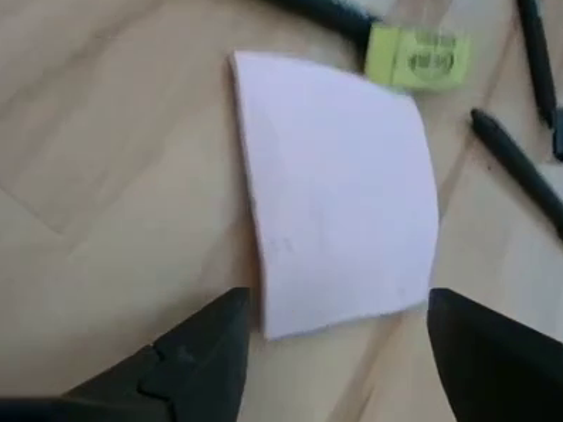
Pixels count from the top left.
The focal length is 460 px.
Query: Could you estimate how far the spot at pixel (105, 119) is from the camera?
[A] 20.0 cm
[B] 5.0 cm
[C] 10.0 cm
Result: [C] 10.0 cm
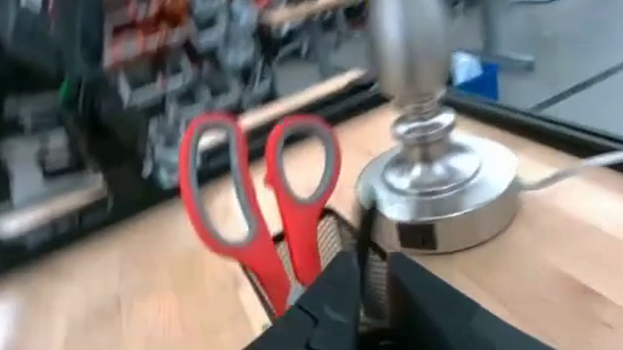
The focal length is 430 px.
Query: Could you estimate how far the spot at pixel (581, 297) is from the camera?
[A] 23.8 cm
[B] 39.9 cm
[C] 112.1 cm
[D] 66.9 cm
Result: [A] 23.8 cm
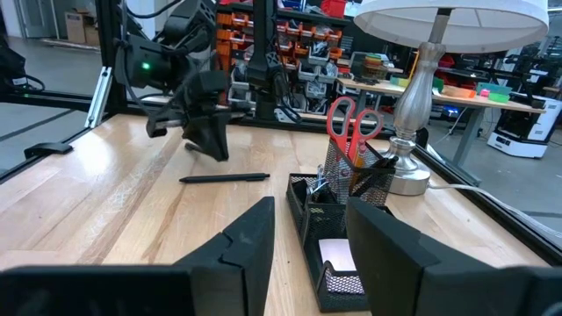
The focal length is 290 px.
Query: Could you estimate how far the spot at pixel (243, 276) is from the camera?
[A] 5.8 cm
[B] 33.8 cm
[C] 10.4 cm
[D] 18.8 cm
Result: [A] 5.8 cm
